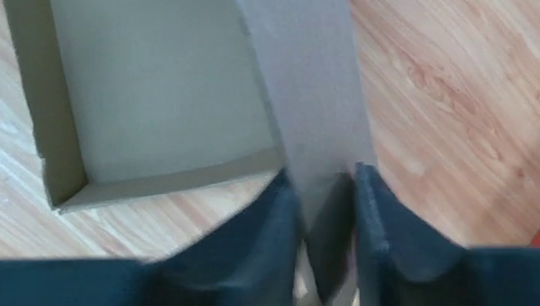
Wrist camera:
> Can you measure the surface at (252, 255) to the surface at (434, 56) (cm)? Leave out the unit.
41.9
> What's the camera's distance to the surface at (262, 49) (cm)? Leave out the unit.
11.7
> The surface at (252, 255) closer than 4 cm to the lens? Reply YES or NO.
NO
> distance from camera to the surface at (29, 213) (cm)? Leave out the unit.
41.1
